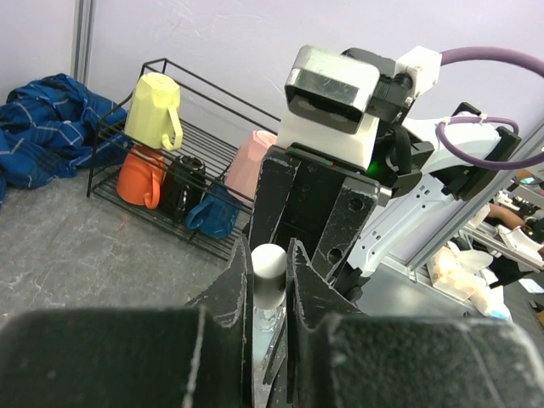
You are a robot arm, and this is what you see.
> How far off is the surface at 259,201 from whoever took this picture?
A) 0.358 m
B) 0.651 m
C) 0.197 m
C
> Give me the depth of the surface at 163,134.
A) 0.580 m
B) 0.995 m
A
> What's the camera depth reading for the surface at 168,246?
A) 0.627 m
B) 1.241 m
A
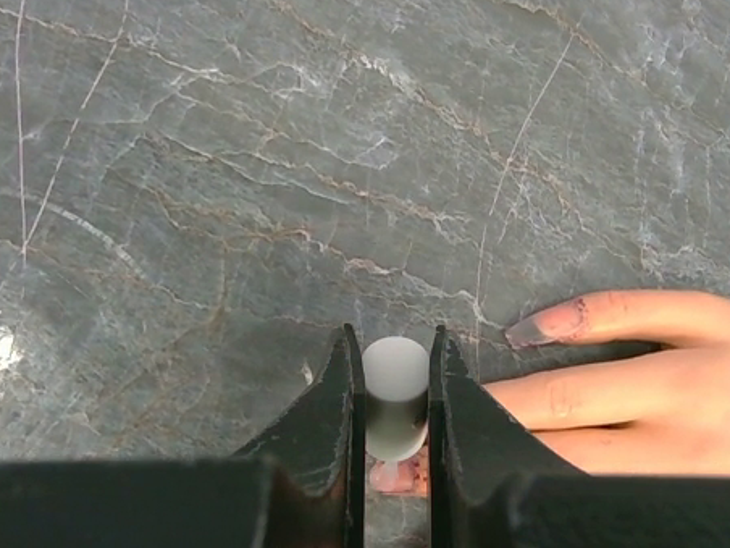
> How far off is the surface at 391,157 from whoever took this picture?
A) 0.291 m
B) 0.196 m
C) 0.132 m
B
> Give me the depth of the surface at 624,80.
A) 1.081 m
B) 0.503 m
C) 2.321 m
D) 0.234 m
D
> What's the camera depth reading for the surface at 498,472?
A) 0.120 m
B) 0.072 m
B
